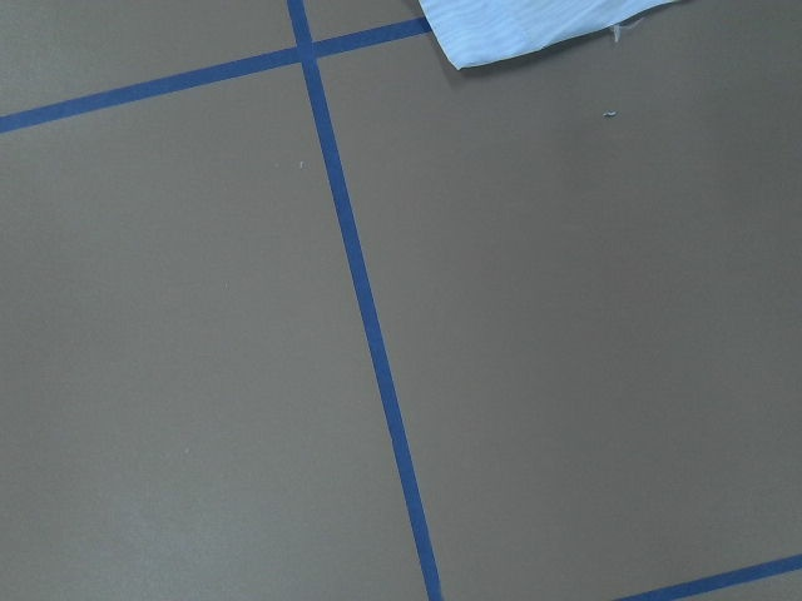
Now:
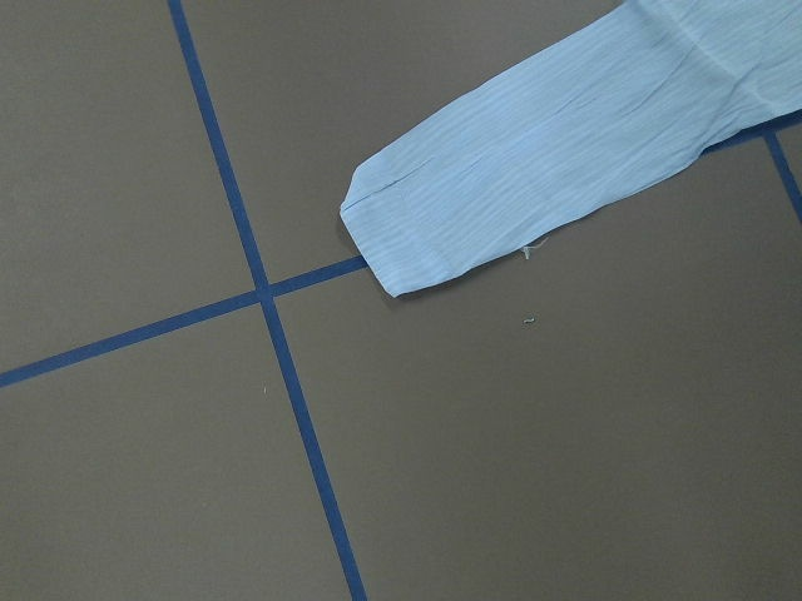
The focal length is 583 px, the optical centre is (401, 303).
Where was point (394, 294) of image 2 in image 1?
[458, 66]
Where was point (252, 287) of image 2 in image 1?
[293, 43]
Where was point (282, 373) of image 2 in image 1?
[322, 148]
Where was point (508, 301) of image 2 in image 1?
[588, 88]
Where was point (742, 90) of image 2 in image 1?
out of view
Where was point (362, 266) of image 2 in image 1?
[423, 30]
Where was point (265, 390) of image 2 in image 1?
[301, 164]
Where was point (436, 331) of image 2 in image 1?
[502, 115]
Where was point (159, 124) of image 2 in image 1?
out of view
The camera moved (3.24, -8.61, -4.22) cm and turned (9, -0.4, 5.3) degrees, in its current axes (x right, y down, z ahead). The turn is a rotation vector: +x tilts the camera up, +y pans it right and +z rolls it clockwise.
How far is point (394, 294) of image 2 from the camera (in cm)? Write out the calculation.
In image 1: (458, 66)
Lens distortion: small
Corrected for the turn = (458, 66) rotated by (-9, 0.4, -5.3) degrees = (442, 163)
Shift in y = 163 - 294 = -131 px
Pixels from centre = 163 - 303 = -140 px
Depth = (focal length × move down - pixels from centre × move ahead) / shift = (583 × (-8.61) - (-140) × (-4.22)) / (-131) = (-5019.63 - 590.8) / (-131) = -5610.43 / (-131) = 42.8 cm
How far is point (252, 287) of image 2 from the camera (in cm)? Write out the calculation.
In image 1: (293, 43)
Lens distortion: small
Corrected for the turn = (293, 43) rotated by (-9, 0.4, -5.3) degrees = (285, 157)
Shift in y = 157 - 287 = -130 px
Pixels from centre = 157 - 303 = -146 px
Depth = (focal length × move down - pixels from centre × move ahead) / shift = (583 × (-8.61) - (-146) × (-4.22)) / (-130) = (-5019.63 - 616.12) / (-130) = -5635.75 / (-130) = 43.4 cm
